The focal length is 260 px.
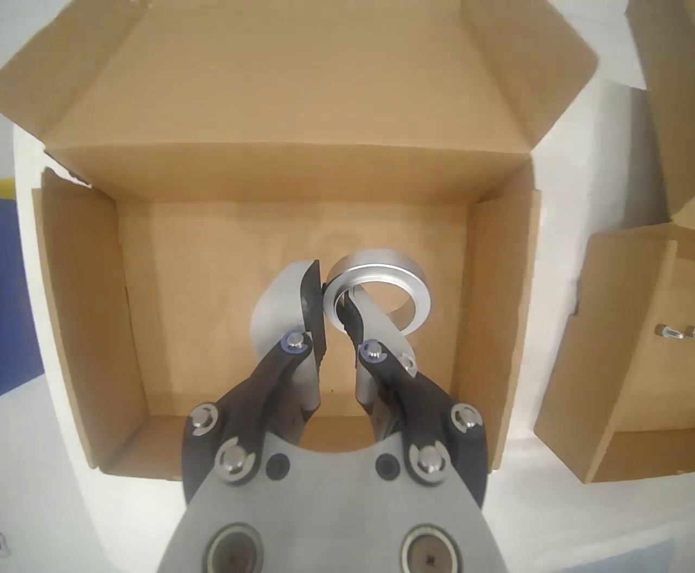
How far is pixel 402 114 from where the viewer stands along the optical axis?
15.9 cm

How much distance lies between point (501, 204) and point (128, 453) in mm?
354

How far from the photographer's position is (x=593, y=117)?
211 millimetres

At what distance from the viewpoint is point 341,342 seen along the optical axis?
0.785ft

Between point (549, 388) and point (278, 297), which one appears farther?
point (549, 388)

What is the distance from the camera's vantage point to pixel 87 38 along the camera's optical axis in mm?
173

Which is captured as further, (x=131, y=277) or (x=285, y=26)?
(x=131, y=277)

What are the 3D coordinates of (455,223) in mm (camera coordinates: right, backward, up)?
(102, -221, 54)

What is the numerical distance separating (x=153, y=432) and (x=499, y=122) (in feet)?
1.208

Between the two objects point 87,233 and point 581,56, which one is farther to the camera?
point 87,233

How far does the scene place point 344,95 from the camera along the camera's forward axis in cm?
16.3

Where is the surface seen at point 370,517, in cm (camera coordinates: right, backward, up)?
(0.7, -4.9, -4.6)

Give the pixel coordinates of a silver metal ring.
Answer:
[380,267]

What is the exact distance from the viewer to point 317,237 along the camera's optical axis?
223 mm

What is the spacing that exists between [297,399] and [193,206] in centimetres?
19.8

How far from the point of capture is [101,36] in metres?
0.180

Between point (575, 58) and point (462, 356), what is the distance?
0.219 metres

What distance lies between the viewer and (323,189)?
20.0cm
